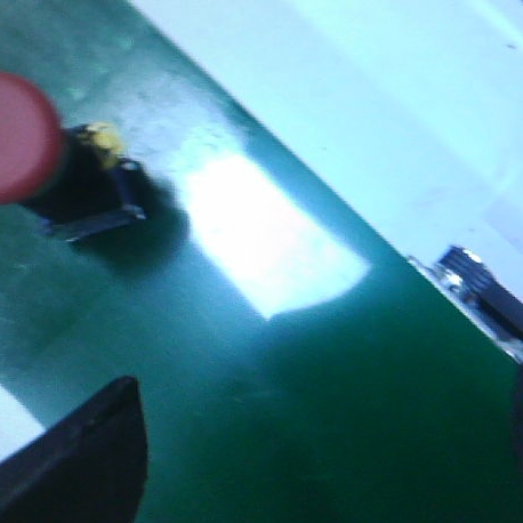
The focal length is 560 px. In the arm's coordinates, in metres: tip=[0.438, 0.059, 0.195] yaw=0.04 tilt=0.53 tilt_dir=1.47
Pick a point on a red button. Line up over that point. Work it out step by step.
Red button: pixel (10, 122)
Where the gripper would land: (314, 388)
Gap right in the picture ≈ -0.077 m
Gap up in the picture ≈ 0.071 m
Picture right, in the arm's axes = (cos(yaw), sin(yaw)) = (cos(0.04), sin(0.04)) = (0.999, 0.040)
Picture up, in the arm's axes = (-sin(yaw), cos(yaw)) = (-0.040, 0.999)
Move = gap right * picture right + gap up * picture up = -0.077 * (0.999, 0.040) + 0.071 * (-0.040, 0.999) = (-0.080, 0.068) m
Goal = tip + move = (0.438, 0.059) + (-0.080, 0.068) = (0.358, 0.127) m
Distance to move = sqrt((-0.080)^2 + 0.068^2) = 0.105 m
Lined up already (within 0.02 m)? 0.105 >= 0.02, so no
